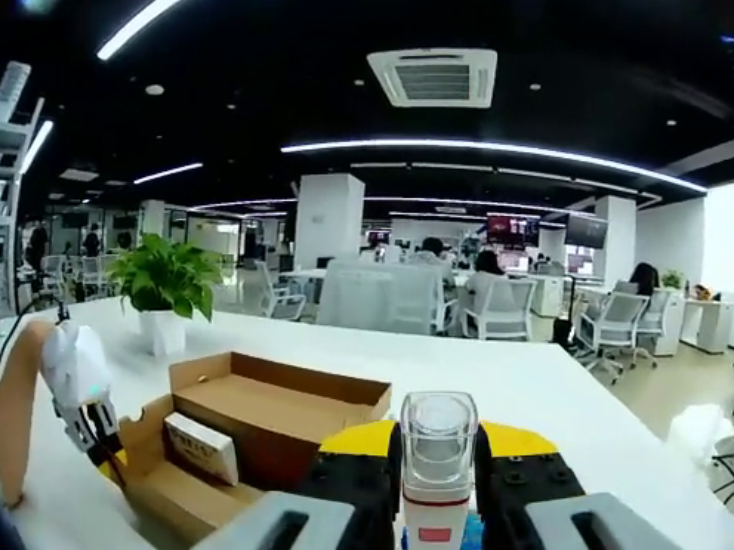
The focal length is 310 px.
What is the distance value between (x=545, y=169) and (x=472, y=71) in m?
2.685

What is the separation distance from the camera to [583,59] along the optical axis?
4.945 ft

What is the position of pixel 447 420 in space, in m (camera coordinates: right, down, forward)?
(0.028, 0.054, 0.103)

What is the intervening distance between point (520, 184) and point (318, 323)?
4.260 metres

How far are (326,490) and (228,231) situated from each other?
5395 mm

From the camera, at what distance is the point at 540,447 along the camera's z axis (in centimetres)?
7.5

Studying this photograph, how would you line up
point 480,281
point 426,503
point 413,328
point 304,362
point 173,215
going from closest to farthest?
point 426,503 < point 304,362 < point 413,328 < point 480,281 < point 173,215

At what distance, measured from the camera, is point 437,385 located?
2.165ft

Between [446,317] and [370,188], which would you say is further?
[370,188]

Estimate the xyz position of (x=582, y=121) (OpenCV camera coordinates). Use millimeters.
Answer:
(2154, -1664, 2403)

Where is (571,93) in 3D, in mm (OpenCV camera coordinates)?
(1730, -1678, 1998)

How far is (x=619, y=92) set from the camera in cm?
169.7

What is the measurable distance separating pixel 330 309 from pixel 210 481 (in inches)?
37.24

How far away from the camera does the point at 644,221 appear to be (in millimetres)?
3954

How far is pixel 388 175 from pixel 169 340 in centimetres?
438.2

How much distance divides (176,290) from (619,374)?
329.0cm

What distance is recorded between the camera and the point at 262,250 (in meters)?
4.859

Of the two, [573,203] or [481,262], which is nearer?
[481,262]

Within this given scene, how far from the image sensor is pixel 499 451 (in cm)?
7.7

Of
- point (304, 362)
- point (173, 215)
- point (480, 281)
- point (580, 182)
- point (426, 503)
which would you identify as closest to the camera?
point (426, 503)

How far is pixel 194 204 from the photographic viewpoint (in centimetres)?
494.4

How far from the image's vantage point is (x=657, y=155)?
2.446 metres

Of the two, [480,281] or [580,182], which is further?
[580,182]
